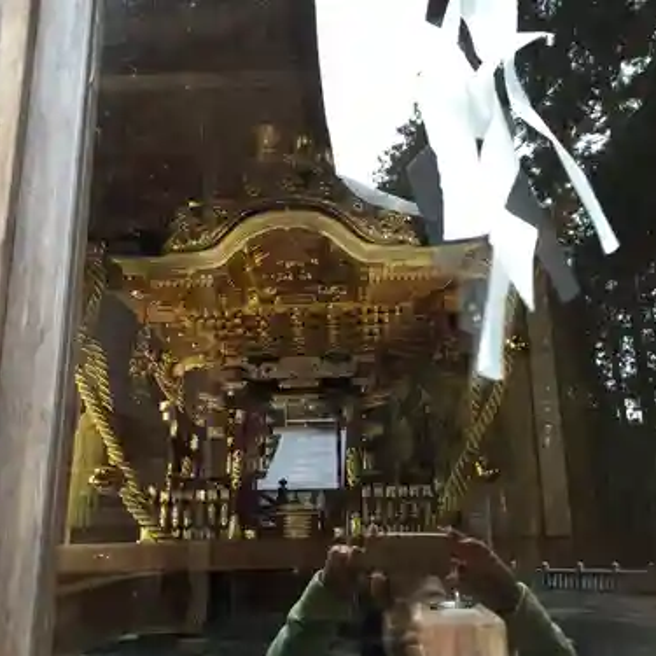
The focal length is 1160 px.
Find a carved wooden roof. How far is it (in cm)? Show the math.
Location: (294, 294)
Edge pixels: (123, 294), (483, 273)
Span in the image = √((483 - 123)² + (294 - 273)²) = 361 px
Physical span ≈ 138.2 cm
Distance = focal length × physical span / span in the image = 1160 × 138.2 / 361 = 444.1 cm
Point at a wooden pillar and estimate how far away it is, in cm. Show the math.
Location: (548, 420)
Edge pixels: (537, 280), (555, 539)
Span in the image = √((555 - 537)² + (539 - 280)²) = 260 px
Physical span ≈ 86.7 cm
Distance = focal length × physical span / span in the image = 1160 × 86.7 / 260 = 386.8 cm
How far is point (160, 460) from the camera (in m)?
4.474
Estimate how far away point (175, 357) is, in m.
4.809
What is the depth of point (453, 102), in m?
2.234
